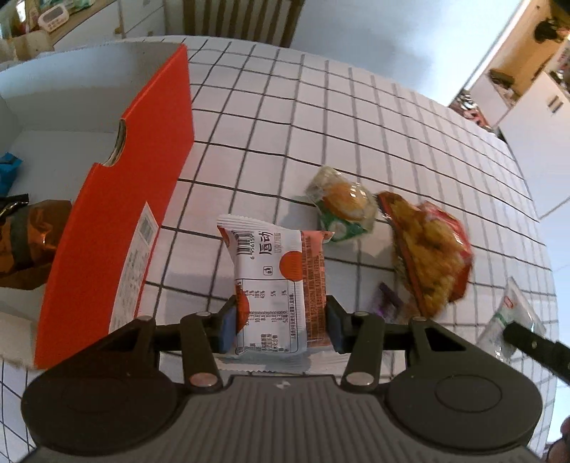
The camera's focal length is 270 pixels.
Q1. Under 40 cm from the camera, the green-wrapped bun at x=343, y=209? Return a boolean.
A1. true

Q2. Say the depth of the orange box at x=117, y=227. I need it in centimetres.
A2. Depth: 12 cm.

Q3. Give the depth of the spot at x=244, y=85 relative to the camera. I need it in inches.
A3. Around 11 in.

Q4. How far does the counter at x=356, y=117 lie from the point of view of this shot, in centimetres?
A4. Estimated at 29 cm.

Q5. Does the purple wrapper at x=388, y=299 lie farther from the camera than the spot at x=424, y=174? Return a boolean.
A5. false

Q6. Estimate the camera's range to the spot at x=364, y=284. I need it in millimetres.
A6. 204 mm from the camera.

